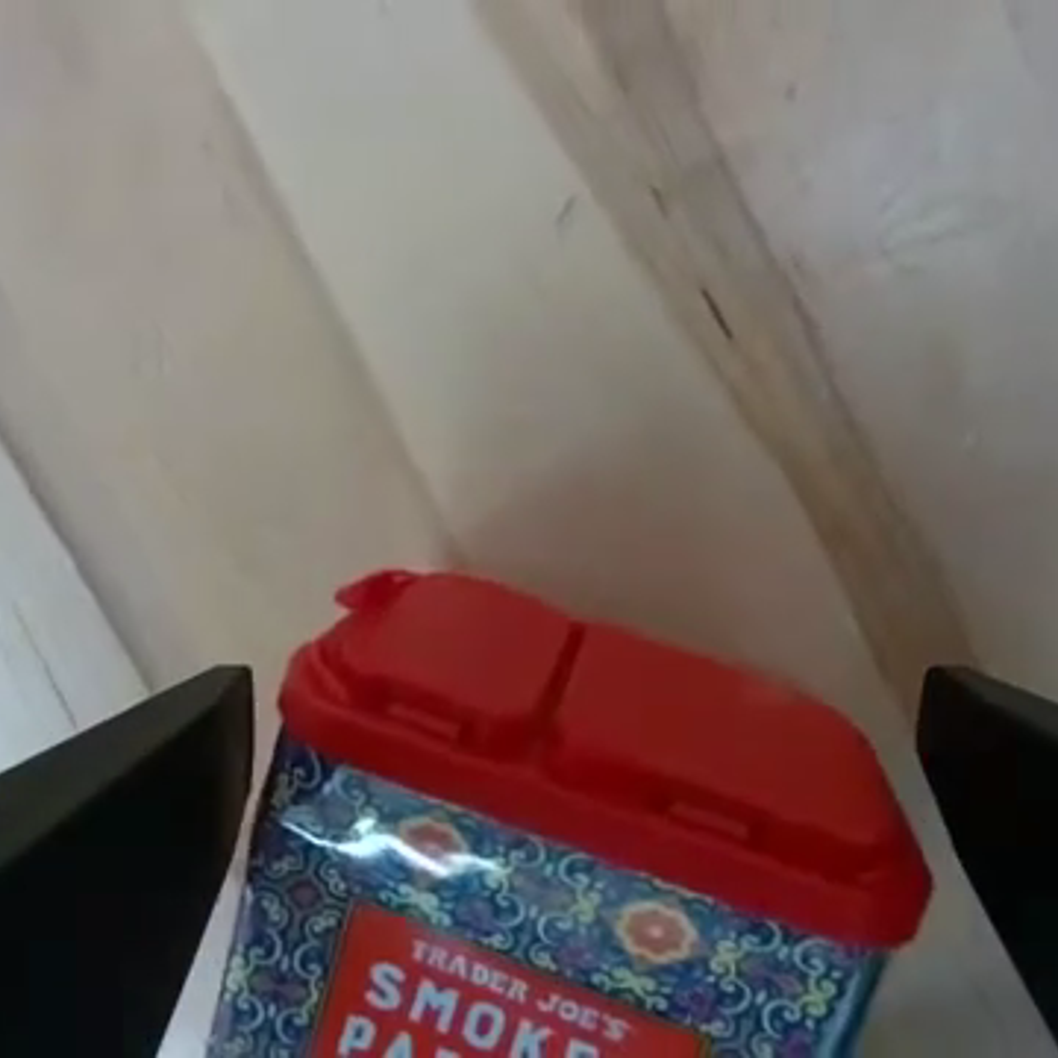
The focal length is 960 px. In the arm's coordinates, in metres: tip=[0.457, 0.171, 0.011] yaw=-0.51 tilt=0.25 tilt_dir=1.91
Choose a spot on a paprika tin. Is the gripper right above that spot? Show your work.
Paprika tin: at (559, 794)
Going straight down, the gripper lands at: (595, 704)
Error right in the picture ≈ 0.000 m
Error up in the picture ≈ 0.000 m
Picture right, in the arm's axes = (cos(yaw), sin(yaw)) = (cos(-0.51), sin(-0.51)) = (0.873, -0.488)
Picture up, in the arm's axes = (-sin(yaw), cos(yaw)) = (0.488, 0.873)
Move = error right * picture right + error up * picture up = 0.000 * (0.873, -0.488) + 0.000 * (0.488, 0.873) = (0.000, 0.000) m
New position = tip + move = (0.457, 0.171) + (0.000, 0.000) = (0.457, 0.171) m
Length of the move = sqrt(0.000^2 + 0.000^2) = 0.000 m
Lined up (within 0.02 m)? 0.000 < 0.02, so yes
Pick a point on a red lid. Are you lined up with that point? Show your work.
Red lid: at (589, 706)
Going straight down, the gripper lands at: (595, 704)
Error right in the picture ≈ 0.001 m
Error up in the picture ≈ 0.004 m
Picture right, in the arm's axes = (cos(yaw), sin(yaw)) = (cos(-0.51), sin(-0.51)) = (0.873, -0.488)
Picture up, in the arm's axes = (-sin(yaw), cos(yaw)) = (0.488, 0.873)
Move = error right * picture right + error up * picture up = 0.001 * (0.873, -0.488) + 0.004 * (0.488, 0.873) = (0.003, 0.003) m
New position = tip + move = (0.457, 0.171) + (0.003, 0.003) = (0.460, 0.174) m
Length of the move = sqrt(0.003^2 + 0.003^2) = 0.004 m
Lined up (within 0.02 m)? 0.004 < 0.02, so yes
